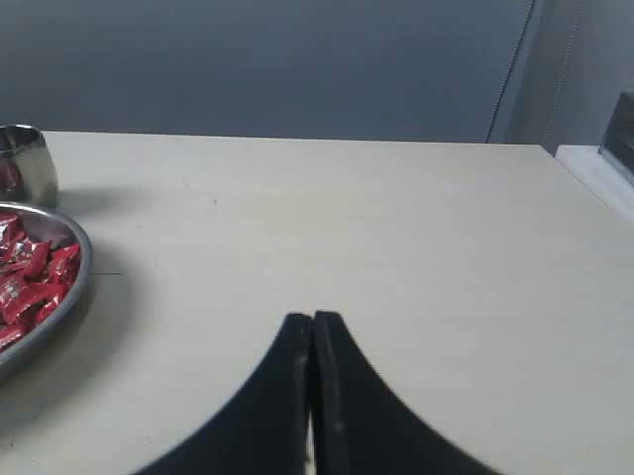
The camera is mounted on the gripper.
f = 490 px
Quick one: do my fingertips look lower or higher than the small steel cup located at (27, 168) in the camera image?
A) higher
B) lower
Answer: B
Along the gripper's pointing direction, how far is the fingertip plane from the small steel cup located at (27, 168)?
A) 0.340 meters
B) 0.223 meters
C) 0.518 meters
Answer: A
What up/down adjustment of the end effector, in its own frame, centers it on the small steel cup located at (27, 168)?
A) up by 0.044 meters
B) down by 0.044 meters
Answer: B
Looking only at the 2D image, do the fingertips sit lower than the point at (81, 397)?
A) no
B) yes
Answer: A
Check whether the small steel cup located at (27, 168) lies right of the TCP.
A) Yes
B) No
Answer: B
